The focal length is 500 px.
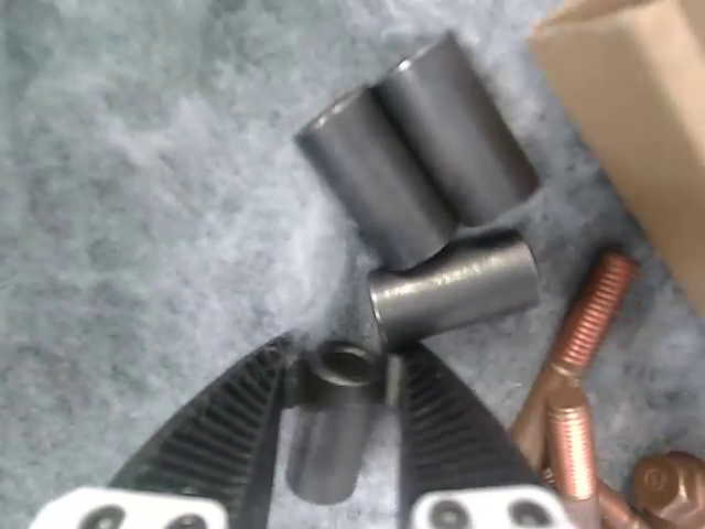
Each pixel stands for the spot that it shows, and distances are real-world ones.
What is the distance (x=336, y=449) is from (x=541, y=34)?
10.1cm

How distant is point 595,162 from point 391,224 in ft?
0.169

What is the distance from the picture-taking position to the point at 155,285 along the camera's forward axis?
0.393 feet

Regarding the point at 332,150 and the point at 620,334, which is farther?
the point at 620,334

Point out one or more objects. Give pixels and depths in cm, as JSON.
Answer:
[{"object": "bolts", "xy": [584, 320], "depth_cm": 11.7}, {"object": "sleeve", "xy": [332, 442], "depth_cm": 11.7}, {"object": "sleeves", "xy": [380, 187], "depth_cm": 9.9}]

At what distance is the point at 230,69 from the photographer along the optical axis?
0.107m

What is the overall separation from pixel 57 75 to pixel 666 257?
0.141m

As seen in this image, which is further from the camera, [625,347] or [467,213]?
[625,347]

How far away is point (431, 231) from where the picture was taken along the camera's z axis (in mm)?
101

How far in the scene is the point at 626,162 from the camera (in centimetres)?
10.2

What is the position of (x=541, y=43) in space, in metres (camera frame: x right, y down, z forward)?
(0.036, -0.045, 0.101)

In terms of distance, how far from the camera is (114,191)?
0.372ft

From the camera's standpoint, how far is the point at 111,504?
7.2cm

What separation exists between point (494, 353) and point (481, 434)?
0.038 metres

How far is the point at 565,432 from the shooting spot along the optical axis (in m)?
0.115

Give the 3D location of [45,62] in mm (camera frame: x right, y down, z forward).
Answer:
(-67, -43, 105)

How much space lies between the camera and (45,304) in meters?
0.121

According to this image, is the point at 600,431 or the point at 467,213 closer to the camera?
the point at 467,213
